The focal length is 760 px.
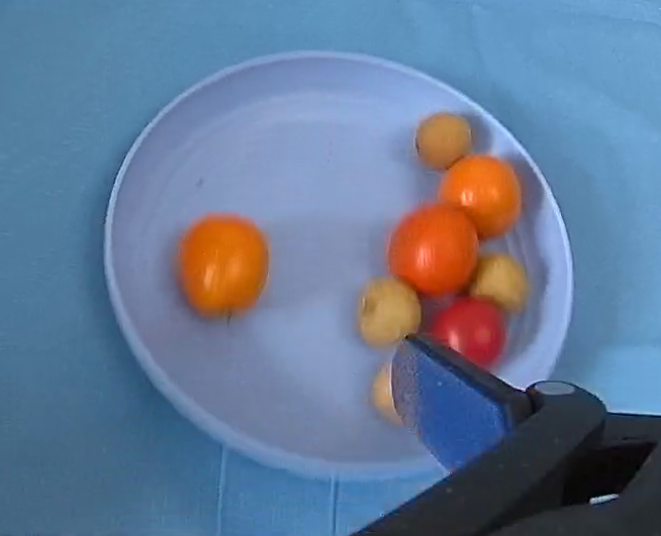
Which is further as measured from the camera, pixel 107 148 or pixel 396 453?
pixel 107 148

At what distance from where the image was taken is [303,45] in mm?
380

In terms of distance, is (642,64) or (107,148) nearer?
(107,148)

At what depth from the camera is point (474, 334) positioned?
0.29 meters

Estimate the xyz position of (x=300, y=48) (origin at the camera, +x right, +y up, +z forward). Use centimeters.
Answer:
(-1.4, 11.3, 37.8)

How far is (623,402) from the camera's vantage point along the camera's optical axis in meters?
0.31

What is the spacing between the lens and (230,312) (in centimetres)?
29.2

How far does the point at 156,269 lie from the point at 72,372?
0.05 metres

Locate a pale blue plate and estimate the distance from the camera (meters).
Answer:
(336, 109), 0.351 meters

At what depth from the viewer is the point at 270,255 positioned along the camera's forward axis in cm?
31.7

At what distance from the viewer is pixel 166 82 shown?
351 mm

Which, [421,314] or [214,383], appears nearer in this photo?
[214,383]

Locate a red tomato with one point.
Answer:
(469, 330)

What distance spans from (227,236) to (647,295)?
0.20m

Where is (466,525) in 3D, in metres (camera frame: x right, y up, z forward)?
(0.015, -0.027, 0.074)

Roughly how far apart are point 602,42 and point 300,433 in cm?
29.5

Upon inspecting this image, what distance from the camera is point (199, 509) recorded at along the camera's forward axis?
26.7 centimetres

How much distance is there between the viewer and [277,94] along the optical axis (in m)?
0.34

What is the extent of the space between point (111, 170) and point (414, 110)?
0.14 meters
